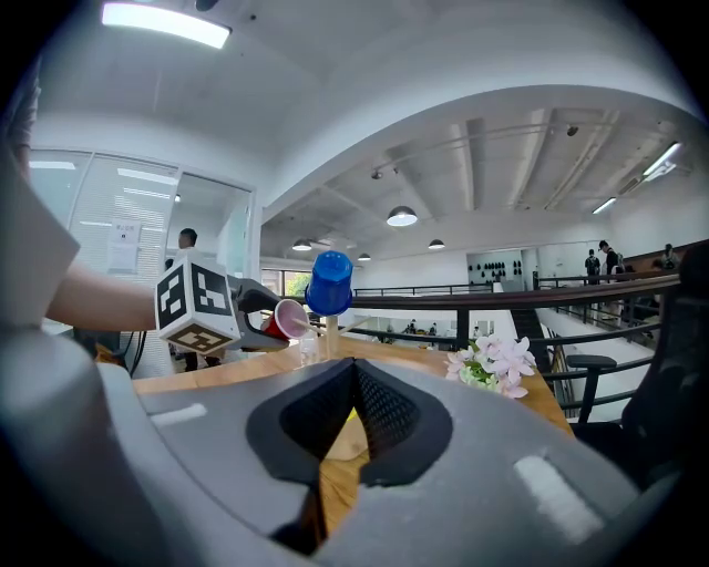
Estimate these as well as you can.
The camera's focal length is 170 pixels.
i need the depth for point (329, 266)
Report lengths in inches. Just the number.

7.6

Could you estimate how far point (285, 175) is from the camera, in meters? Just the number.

1.743

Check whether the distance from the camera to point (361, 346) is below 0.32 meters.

Nope.

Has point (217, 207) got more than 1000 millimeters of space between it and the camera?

Yep.

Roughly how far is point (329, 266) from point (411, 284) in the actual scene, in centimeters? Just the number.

697.9

